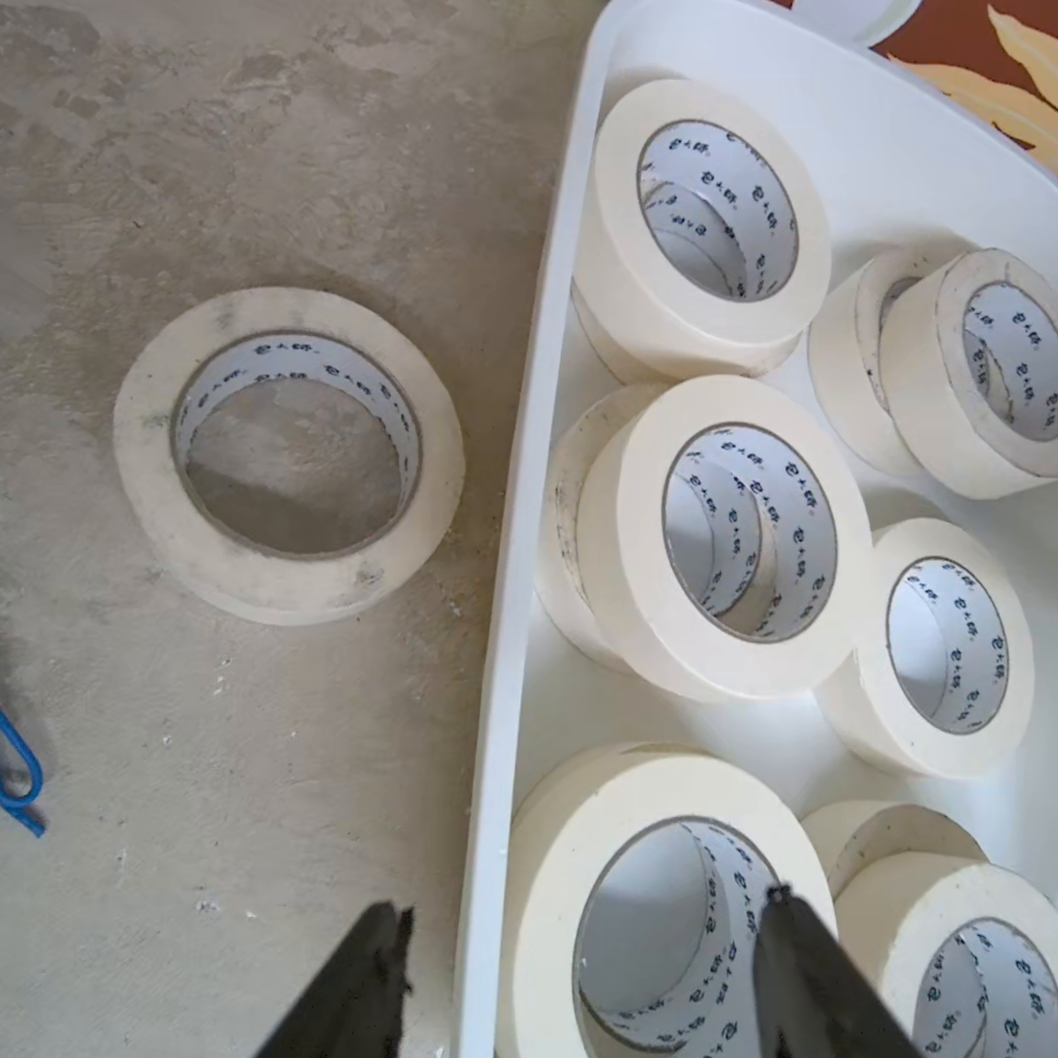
### Which one is more in the foreground, the art tape roll near <251, 337> or the top roll near <978, 423>?
Should be the art tape roll.

### Give your best guess for how wide the art tape roll near <251, 337> is. No need to be exact.
It's about 11 cm across.

### Say how far the top roll near <978, 423> is from the art tape roll near <251, 337>. No need to be exact.
The distance is about 31 cm.

